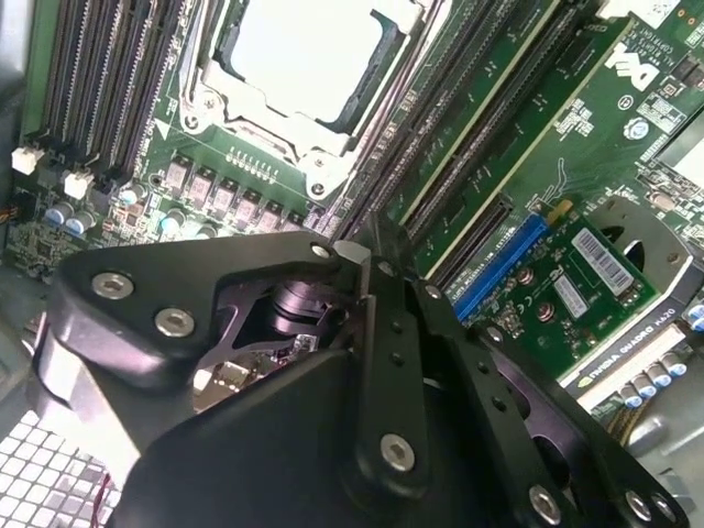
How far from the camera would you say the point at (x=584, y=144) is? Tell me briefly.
16.7 centimeters, roughly.
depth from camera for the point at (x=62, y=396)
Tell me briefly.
Its depth is about 7.5 centimeters.
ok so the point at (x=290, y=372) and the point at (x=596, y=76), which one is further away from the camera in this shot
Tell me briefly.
The point at (x=596, y=76), by depth.
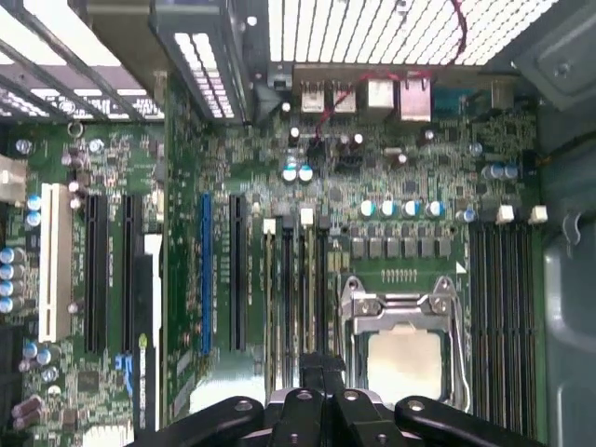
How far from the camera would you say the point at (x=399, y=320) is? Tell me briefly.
21.5 centimeters, roughly.
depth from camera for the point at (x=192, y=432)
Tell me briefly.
Its depth is about 8.8 centimeters.
